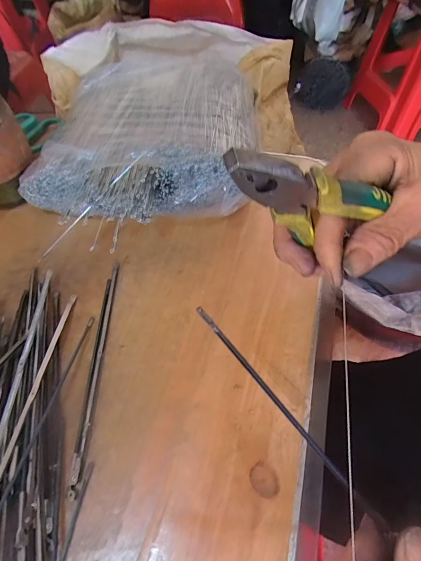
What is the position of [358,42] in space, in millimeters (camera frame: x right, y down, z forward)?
(794, -1272, 1770)

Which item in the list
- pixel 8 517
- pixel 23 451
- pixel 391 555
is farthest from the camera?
pixel 23 451

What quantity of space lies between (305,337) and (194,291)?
0.104 meters

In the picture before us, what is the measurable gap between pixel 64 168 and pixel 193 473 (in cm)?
27.4

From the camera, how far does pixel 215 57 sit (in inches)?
18.84

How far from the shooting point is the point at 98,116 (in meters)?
0.349

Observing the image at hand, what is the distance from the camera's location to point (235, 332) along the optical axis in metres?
0.279

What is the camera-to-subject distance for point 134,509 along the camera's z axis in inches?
8.37

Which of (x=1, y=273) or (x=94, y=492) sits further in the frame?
(x=1, y=273)

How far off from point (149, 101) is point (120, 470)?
1.130 ft

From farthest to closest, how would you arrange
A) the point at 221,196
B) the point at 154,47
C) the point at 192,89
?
1. the point at 154,47
2. the point at 192,89
3. the point at 221,196

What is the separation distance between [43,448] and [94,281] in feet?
0.467

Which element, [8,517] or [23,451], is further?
[23,451]

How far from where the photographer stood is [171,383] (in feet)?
0.826

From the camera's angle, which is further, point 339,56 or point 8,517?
point 339,56

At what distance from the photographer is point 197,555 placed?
0.665 ft

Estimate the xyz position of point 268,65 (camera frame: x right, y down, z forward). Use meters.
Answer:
(0.075, -0.275, 0.423)

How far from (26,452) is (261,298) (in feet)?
0.688

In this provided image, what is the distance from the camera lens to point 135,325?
286mm

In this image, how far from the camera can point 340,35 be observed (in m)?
1.593

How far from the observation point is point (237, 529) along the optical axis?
8.16 inches

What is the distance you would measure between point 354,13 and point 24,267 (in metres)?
1.954

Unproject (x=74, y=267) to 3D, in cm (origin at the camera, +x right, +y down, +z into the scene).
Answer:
(-13.3, -1.2, 32.1)
